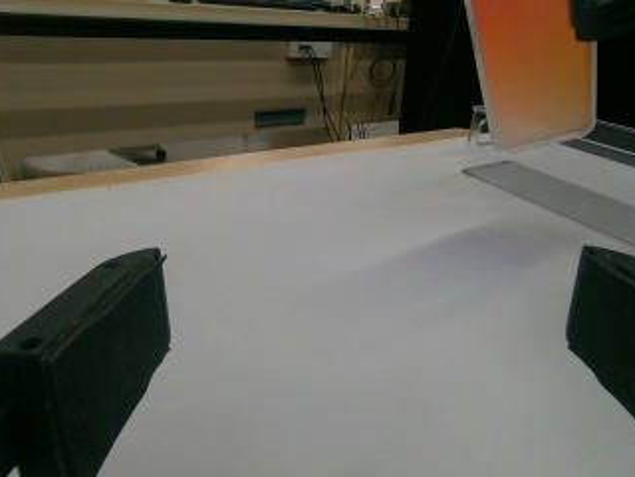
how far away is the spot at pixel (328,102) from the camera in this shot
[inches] 66.5 in
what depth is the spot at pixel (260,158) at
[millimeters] 548 mm
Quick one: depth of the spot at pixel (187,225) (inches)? 13.3 in
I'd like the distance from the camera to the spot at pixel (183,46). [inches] 52.1 in
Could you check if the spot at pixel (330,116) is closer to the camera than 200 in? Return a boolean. true
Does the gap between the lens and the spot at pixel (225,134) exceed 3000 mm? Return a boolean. false
